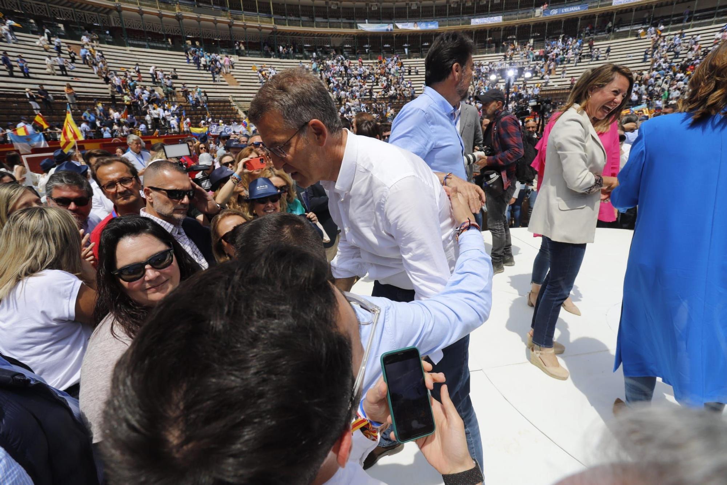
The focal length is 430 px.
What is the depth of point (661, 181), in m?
1.066
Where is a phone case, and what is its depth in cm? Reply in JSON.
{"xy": [389, 398], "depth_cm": 62.7}
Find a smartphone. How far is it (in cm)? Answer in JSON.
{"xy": [407, 394], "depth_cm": 63.8}
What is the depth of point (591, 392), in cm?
155.2
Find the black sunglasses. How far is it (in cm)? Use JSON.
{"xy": [141, 266], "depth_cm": 104.9}
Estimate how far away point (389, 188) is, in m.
0.890
